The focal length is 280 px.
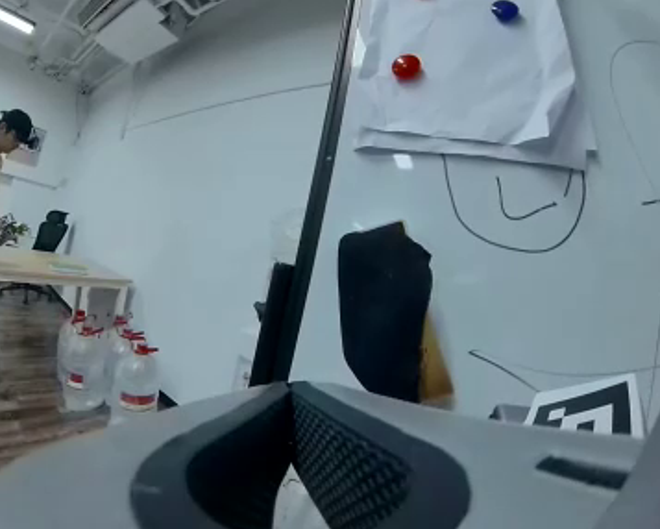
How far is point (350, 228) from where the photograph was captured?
26.2 cm

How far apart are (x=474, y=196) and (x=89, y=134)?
4.27 meters

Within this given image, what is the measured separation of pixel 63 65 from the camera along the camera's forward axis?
212.5 cm

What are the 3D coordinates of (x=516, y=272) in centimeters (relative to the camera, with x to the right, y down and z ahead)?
(14.8, 0.8, 20.7)

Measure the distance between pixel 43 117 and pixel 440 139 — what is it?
4754 millimetres

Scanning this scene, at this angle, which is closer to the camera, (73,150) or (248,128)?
(248,128)

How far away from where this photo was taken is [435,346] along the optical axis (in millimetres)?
190

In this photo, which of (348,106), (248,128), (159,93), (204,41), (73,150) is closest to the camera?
(348,106)

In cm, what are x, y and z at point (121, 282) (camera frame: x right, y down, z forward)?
(-154.6, 15.3, 172.6)

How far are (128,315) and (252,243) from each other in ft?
4.22

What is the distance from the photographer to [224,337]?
140.7 cm

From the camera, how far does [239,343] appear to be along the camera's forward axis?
1368 millimetres

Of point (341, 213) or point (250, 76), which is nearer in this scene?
point (341, 213)

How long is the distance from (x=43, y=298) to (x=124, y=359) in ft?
8.24

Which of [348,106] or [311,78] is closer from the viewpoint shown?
[348,106]

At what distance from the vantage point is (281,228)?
1314 mm

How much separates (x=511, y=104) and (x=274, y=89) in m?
1.61

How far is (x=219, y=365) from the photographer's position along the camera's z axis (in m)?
1.41

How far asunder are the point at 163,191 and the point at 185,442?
213.2 cm

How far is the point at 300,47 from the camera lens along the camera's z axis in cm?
141.2

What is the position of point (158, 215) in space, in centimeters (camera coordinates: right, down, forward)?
(-123.0, -34.9, 174.3)

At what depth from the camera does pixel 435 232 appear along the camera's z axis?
23.4cm

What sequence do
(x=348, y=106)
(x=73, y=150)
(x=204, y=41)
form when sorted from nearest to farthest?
(x=348, y=106), (x=204, y=41), (x=73, y=150)
